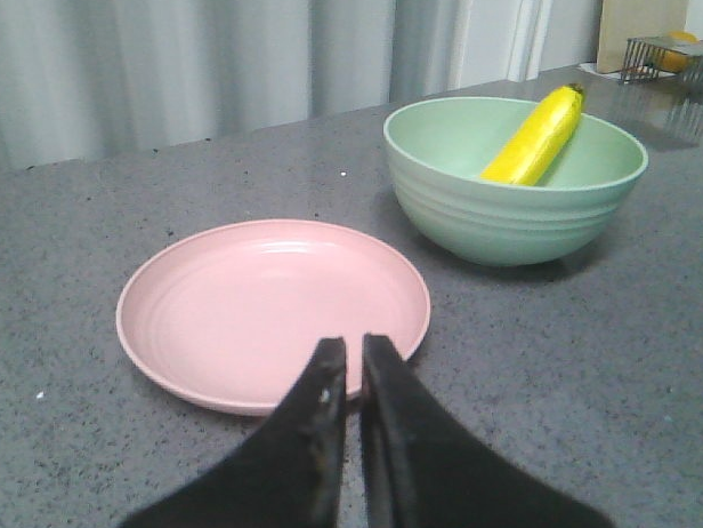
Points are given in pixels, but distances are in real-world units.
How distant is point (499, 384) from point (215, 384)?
6.62 inches

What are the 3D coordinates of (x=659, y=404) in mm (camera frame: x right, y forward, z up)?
(180, 335, -82)

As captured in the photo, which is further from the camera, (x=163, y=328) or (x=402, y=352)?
(x=163, y=328)

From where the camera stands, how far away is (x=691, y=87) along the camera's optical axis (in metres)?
0.925

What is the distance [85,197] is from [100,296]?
0.164 meters

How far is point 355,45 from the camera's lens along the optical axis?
0.744 meters

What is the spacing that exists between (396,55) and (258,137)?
0.266 meters

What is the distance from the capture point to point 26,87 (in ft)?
1.806

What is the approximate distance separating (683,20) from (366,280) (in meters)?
0.930

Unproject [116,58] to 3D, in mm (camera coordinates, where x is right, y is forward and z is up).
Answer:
(-246, 590, 215)

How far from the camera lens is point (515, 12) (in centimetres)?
86.4

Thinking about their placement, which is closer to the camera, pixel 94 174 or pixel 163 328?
pixel 163 328

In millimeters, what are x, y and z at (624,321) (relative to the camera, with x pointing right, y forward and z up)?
(192, 399, -40)

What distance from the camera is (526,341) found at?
0.376 meters

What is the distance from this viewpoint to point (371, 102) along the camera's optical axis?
802 millimetres

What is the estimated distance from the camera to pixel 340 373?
96 millimetres

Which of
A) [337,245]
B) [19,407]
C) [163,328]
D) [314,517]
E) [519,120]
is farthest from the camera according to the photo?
[519,120]

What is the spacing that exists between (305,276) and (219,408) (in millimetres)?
147

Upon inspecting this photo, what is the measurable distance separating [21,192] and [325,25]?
1.342 feet

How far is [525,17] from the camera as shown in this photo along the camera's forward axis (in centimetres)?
86.5

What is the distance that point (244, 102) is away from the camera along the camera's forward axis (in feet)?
2.293

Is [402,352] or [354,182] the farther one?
[354,182]

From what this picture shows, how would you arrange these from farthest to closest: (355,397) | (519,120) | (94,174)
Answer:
(94,174), (519,120), (355,397)
